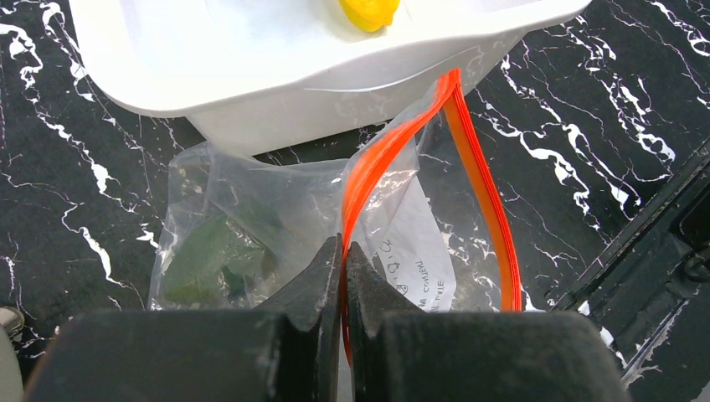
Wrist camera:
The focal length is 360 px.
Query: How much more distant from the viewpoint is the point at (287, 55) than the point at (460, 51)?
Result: That's about 12.8 cm.
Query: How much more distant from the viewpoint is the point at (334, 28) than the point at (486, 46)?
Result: That's about 11.9 cm.
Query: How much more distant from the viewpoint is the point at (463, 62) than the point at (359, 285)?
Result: That's about 16.2 cm.
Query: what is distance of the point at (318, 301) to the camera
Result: It's roughly 8.7 cm from the lens.
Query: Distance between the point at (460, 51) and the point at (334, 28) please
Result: roughly 18.5 cm
